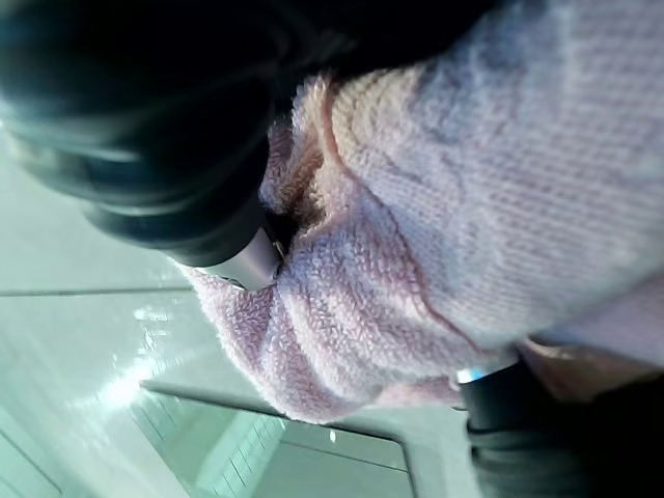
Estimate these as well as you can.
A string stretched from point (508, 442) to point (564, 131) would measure 13.3 centimetres.
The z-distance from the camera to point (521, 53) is 7.0 centimetres.
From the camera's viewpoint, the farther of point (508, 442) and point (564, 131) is point (508, 442).
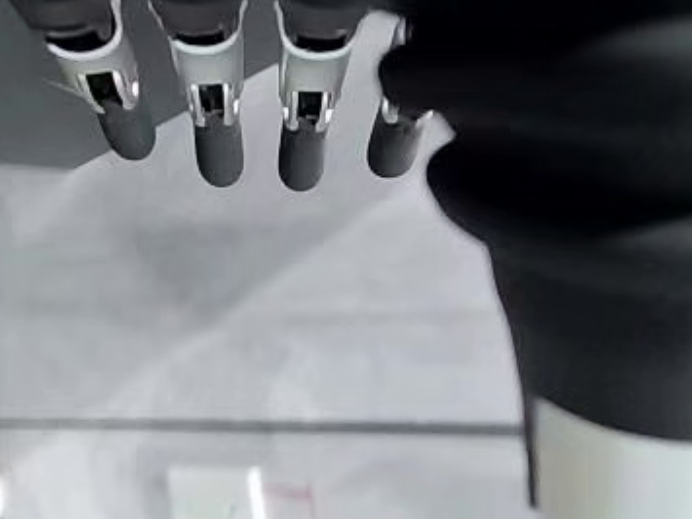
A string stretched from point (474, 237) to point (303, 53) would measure 8.6 centimetres.
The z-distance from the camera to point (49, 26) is 10.4 centimetres.
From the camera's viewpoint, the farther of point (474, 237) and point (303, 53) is point (303, 53).
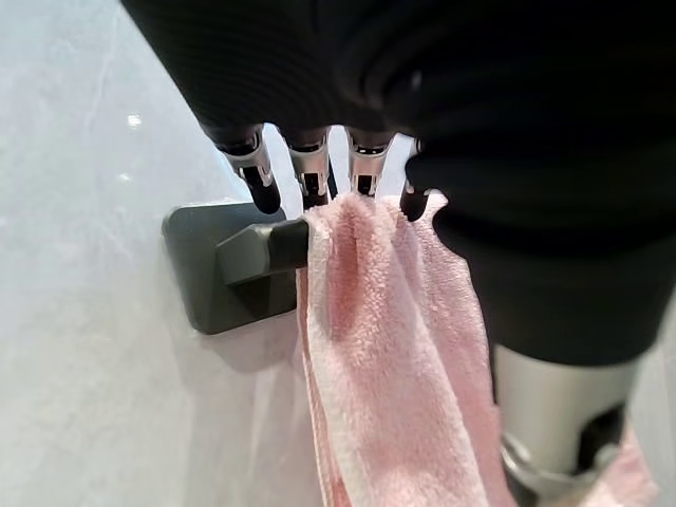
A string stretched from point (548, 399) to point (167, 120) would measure 23.0 centimetres.
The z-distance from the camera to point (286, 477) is 21.7 centimetres.
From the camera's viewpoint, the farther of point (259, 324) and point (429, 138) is point (259, 324).
